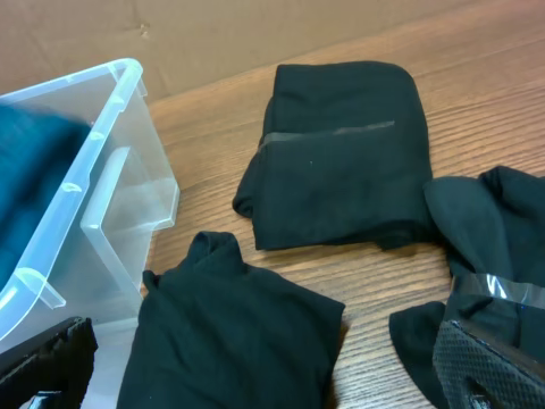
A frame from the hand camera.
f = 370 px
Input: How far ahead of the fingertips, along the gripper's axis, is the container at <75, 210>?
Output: Something like 3.9 in.
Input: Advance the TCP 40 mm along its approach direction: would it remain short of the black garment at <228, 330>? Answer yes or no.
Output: Yes
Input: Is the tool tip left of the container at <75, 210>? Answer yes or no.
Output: No
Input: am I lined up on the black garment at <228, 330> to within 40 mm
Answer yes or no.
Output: No
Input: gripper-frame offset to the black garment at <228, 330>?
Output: Move 0.8 in to the left, 3.3 in down and 3.5 in forward.
